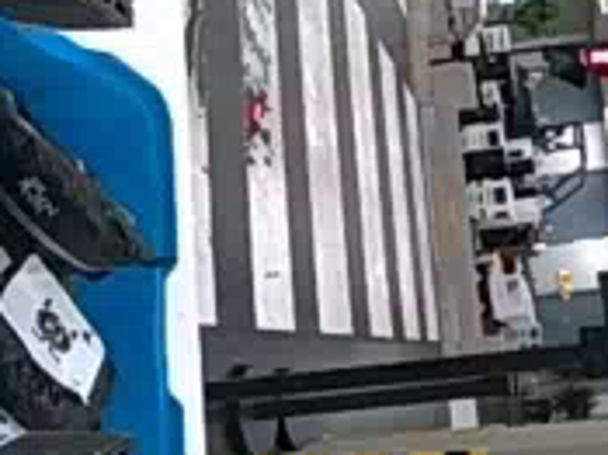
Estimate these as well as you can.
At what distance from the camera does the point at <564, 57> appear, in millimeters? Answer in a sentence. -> In camera coordinates, the point at <564, 57> has a depth of 6951 millimeters.
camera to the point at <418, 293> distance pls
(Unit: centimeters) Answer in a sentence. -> From where the picture was taken, the point at <418, 293> is about 592.0 centimeters away.
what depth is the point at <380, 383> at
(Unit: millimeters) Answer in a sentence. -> The camera sees the point at <380, 383> at a depth of 1688 millimeters.
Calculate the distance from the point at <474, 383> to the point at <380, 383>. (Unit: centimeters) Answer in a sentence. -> The actual distance between the point at <474, 383> and the point at <380, 383> is close to 75.6 centimeters.
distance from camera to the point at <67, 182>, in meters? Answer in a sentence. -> The range from the camera to the point at <67, 182> is 0.396 meters.
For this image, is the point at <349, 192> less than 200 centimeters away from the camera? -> no
